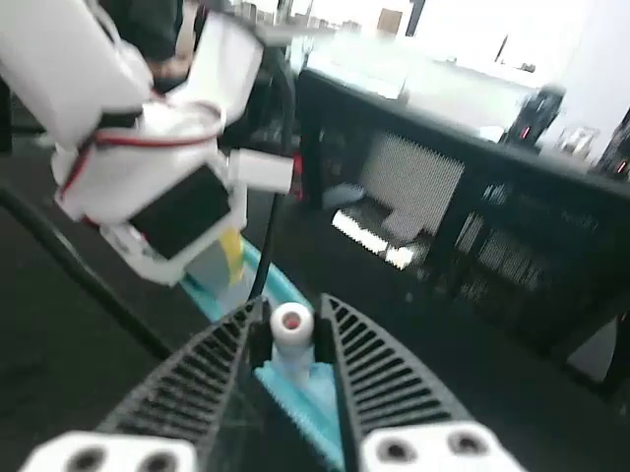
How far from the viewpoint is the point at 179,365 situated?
9.4 centimetres

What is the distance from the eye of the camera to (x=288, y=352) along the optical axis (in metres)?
0.12

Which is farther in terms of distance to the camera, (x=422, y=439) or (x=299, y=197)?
(x=299, y=197)

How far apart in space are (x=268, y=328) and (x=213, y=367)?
0.097 ft

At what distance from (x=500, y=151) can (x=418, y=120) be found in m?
0.09

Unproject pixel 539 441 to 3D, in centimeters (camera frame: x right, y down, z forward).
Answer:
(18.8, 17.1, 36.5)

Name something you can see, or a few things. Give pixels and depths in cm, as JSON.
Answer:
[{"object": "white pen", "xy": [292, 327], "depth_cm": 12.5}]

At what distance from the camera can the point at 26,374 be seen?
30.5 cm

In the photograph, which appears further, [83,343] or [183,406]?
[83,343]

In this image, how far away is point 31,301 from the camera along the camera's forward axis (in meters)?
0.36

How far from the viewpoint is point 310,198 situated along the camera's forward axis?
0.63 metres

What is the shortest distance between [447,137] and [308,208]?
0.23m

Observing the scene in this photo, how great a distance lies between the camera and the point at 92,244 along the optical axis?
1.483 feet

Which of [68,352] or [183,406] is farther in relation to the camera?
[68,352]

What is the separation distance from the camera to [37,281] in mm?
383

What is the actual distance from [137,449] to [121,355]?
0.30 m

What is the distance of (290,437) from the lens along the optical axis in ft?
1.02

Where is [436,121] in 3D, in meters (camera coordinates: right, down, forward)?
(0.134, -0.116, 0.472)
